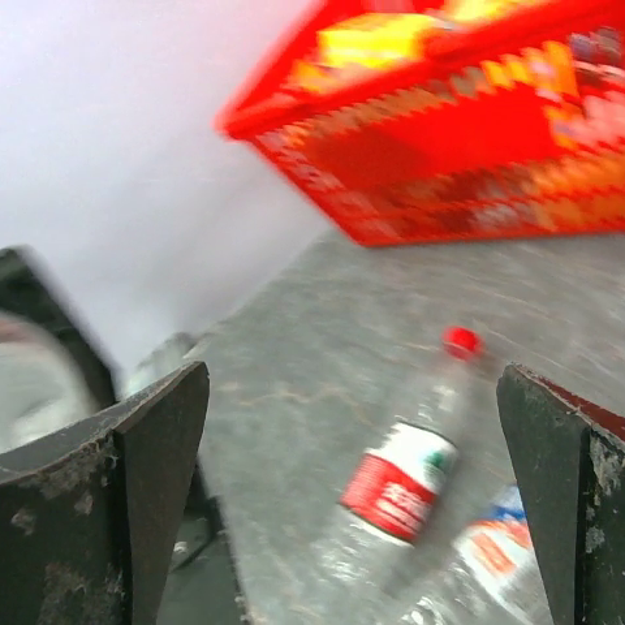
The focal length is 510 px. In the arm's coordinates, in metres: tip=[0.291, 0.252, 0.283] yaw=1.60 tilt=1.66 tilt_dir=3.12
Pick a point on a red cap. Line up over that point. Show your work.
Red cap: at (462, 344)
Where the gripper would land: (580, 604)
Gap right in the image ~ -0.028 m
Gap up in the image ~ 0.201 m
Image right, in the arm's axes = (cos(yaw), sin(yaw)) = (cos(1.60), sin(1.60)) = (-0.029, 1.000)
Image up, in the arm's axes = (-sin(yaw), cos(yaw)) = (-1.000, -0.029)
Move = gap right * image right + gap up * image up = -0.028 * (-0.029, 1.000) + 0.201 * (-1.000, -0.029) = (-0.200, -0.034) m
New position = tip + move = (0.291, 0.252) + (-0.200, -0.034) = (0.091, 0.218) m
Distance to move = sqrt((-0.200)**2 + (-0.034)**2) = 0.203 m
Lined up before the move (within 0.02 m)? 0.203 >= 0.02, so no
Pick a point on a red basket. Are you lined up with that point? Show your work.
Red basket: at (538, 123)
Where the gripper would land: (580, 604)
Gap right in the image ~ 0.097 m (measured in the arm's xy plane; from this camera angle, the point appears left of the landing spot)
Gap up in the image ~ 0.286 m
Image right, in the arm's axes = (cos(yaw), sin(yaw)) = (cos(1.60), sin(1.60)) = (-0.029, 1.000)
Image up, in the arm's axes = (-sin(yaw), cos(yaw)) = (-1.000, -0.029)
Move = gap right * image right + gap up * image up = 0.097 * (-0.029, 1.000) + 0.286 * (-1.000, -0.029) = (-0.289, 0.089) m
New position = tip + move = (0.291, 0.252) + (-0.289, 0.089) = (0.002, 0.341) m
Distance to move = sqrt((-0.289)**2 + 0.089**2) = 0.302 m
Lined up (within 0.02 m)? 0.302 >= 0.02, so no
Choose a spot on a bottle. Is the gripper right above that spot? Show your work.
Bottle: at (14, 389)
Where the gripper would land: (580, 604)
Gap right in the image ~ -0.176 m
Gap up in the image ~ 0.052 m
Image right, in the arm's axes = (cos(yaw), sin(yaw)) = (cos(1.60), sin(1.60)) = (-0.029, 1.000)
Image up, in the arm's axes = (-sin(yaw), cos(yaw)) = (-1.000, -0.029)
Move = gap right * image right + gap up * image up = -0.176 * (-0.029, 1.000) + 0.052 * (-1.000, -0.029) = (-0.047, -0.178) m
New position = tip + move = (0.291, 0.252) + (-0.047, -0.178) = (0.244, 0.074) m
Distance to move = sqrt((-0.047)**2 + (-0.178)**2) = 0.184 m
Lined up (within 0.02 m)? 0.184 >= 0.02, so no
